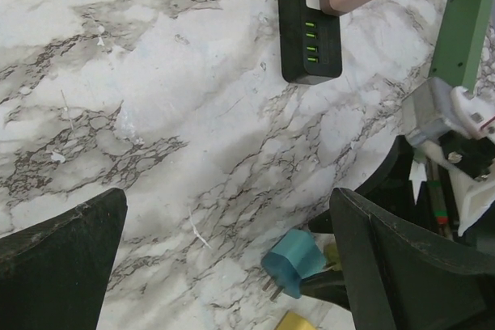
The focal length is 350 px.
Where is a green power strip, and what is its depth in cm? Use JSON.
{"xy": [466, 19], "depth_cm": 44.6}
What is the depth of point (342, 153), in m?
0.369
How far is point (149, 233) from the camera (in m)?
0.261
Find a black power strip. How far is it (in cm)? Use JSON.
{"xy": [308, 27], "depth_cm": 31.0}
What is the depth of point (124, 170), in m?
0.254
